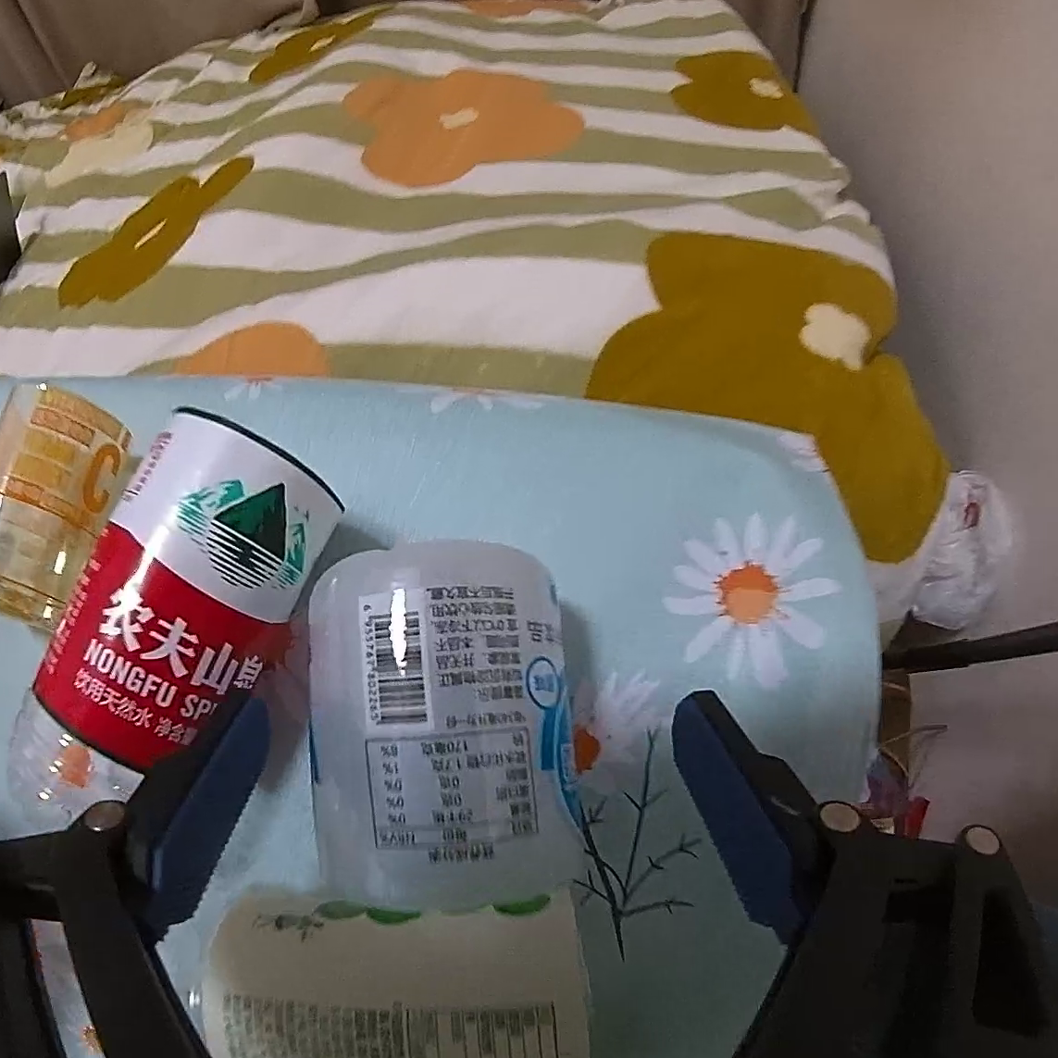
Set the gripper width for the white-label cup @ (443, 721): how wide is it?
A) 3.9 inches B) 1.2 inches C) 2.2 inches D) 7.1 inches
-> C
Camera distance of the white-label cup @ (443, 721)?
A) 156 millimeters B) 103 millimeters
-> B
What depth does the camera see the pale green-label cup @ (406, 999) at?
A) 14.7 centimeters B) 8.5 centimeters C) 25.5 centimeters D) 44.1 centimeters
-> B
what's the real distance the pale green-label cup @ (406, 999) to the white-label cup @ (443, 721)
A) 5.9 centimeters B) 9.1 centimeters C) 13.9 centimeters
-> A
